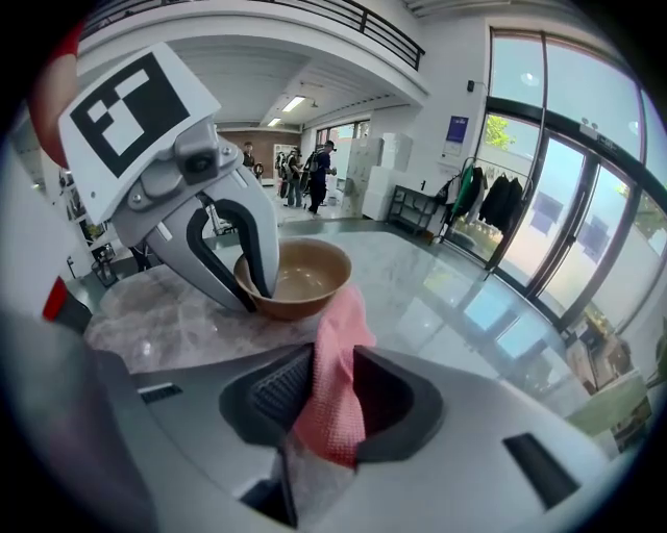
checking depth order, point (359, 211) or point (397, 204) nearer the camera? point (397, 204)
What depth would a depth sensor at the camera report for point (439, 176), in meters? 2.08 m
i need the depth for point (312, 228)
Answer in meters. 2.42 m
